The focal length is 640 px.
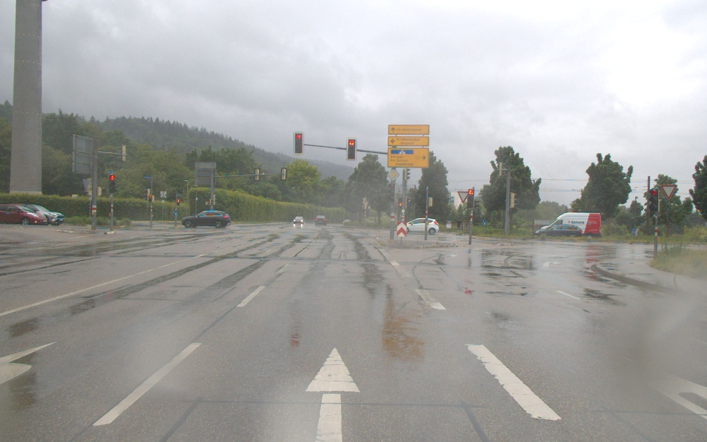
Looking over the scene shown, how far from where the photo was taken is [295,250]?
25863mm

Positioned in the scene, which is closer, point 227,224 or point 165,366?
point 165,366

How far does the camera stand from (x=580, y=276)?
19680 millimetres

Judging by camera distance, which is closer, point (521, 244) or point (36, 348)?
point (36, 348)

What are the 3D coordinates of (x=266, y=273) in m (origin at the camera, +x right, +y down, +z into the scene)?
(-2.19, 1.26, 16.18)

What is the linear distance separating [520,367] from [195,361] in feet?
11.2

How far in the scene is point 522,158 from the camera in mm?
73331

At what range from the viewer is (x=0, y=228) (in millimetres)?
43480

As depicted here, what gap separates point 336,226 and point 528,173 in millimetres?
38752

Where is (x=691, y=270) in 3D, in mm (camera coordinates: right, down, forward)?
(10188, 1419, 19014)

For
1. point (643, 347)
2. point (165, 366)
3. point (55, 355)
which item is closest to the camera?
point (165, 366)

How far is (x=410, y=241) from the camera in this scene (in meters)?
36.1

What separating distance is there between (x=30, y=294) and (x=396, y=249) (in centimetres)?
2004

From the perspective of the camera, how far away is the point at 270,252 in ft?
80.1

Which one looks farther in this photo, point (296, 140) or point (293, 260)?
point (296, 140)

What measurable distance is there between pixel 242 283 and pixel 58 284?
369cm

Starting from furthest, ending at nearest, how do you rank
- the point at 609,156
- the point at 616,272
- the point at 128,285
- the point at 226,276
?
the point at 609,156 → the point at 616,272 → the point at 226,276 → the point at 128,285

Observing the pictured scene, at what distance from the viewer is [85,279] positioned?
14173 millimetres

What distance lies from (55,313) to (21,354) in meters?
3.03

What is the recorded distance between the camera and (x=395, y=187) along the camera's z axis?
3299cm

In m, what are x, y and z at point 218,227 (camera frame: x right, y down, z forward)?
(-13.04, 0.59, 61.74)

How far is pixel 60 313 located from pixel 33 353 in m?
2.90

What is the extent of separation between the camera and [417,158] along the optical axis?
39.9m
